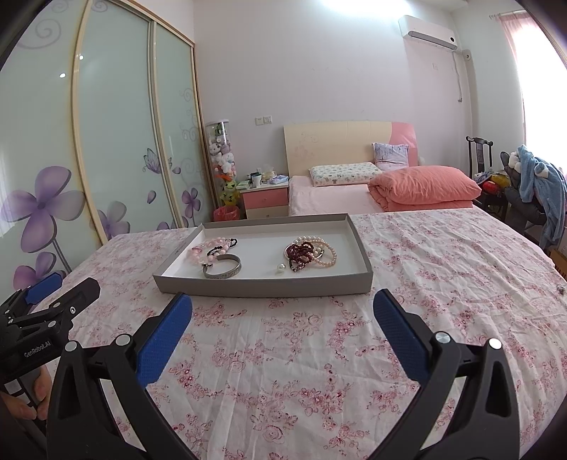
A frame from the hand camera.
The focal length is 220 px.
Would you say the point at (287,342) lies more than 0.11 meters from where the camera is? (yes/no) yes
What is the depth value of the point at (411,72), in meters? Use a full sentence. Looking through the camera, the point at (411,72) is about 1.73 meters away.
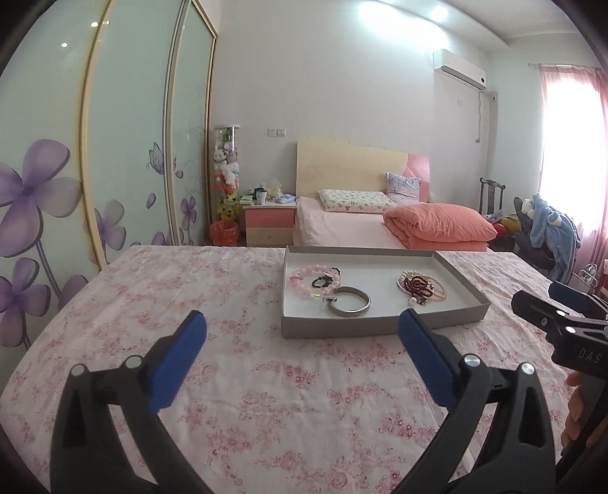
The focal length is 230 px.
Would you say the point at (130,294) lies more than 0.7 meters from where the camera is? (yes/no) no
What is the depth value of the point at (348,50), in meters? Use a full sentence. Looking through the camera, the point at (348,50) is about 1.74 meters away.
